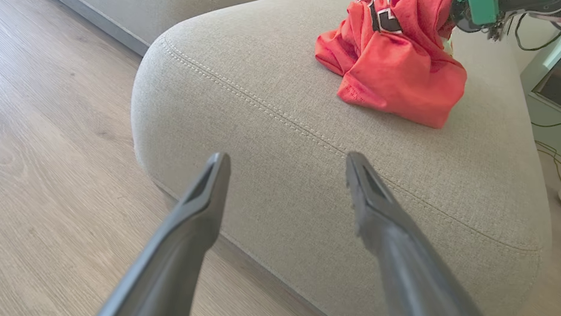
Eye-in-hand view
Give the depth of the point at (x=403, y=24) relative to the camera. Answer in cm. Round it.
around 28 centimeters

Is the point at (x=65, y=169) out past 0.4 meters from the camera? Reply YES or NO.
YES

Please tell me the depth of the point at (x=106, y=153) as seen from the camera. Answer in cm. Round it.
around 62 centimeters

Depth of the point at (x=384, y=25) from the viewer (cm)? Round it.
around 29 centimeters

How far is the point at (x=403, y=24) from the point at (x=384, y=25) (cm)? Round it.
around 2 centimeters

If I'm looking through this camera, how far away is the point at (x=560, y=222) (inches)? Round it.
around 33 inches

